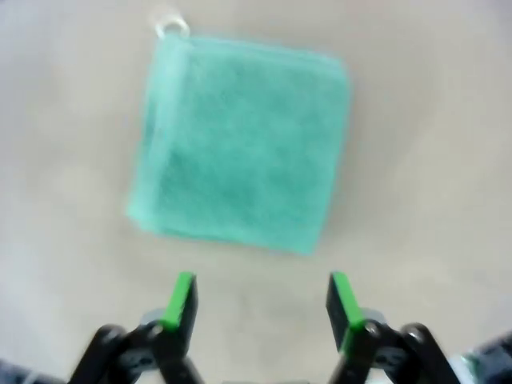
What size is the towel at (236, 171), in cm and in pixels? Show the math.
True span ≈ 18.4 cm
Opposite edges: (225, 241), (257, 44)
Span in the image = √((257 − 225)² + (241 − 44)²) = 200 px
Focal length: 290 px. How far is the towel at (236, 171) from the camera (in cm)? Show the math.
Depth = focal length × true span ÷ span in the image = 290 × 18.4 ÷ 200 = 26.7 cm
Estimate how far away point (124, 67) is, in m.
0.236
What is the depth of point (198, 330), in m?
0.323
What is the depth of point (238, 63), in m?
0.235
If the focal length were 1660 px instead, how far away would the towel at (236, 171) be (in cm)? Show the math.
Depth = focal length × true span ÷ span in the image = 1660 × 18.4 ÷ 200 = 152.7 cm
